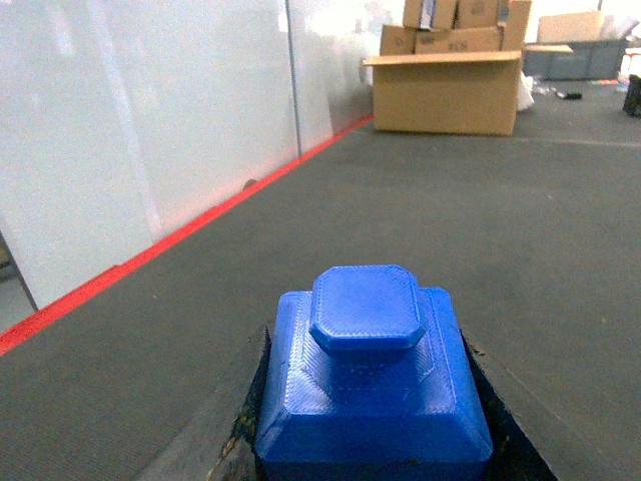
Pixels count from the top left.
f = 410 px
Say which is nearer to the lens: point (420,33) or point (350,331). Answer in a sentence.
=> Between point (420,33) and point (350,331), the one that comes first in depth is point (350,331).
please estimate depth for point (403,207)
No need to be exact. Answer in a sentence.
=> Judging by eye, point (403,207) is 83 centimetres from the camera.
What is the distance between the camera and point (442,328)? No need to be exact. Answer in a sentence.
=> Along the camera's viewing axis, point (442,328) is 9 centimetres out.
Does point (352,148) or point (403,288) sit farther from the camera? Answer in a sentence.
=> Looking at point (352,148) and point (403,288), the one further back is point (352,148).
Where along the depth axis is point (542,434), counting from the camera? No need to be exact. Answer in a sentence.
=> Measured from the camera, point (542,434) is 7 centimetres away.
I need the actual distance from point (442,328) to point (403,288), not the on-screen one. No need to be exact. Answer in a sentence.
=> A string stretched from point (442,328) to point (403,288) would measure 2 centimetres.
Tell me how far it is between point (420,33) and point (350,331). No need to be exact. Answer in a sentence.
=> A string stretched from point (420,33) to point (350,331) would measure 145 centimetres.
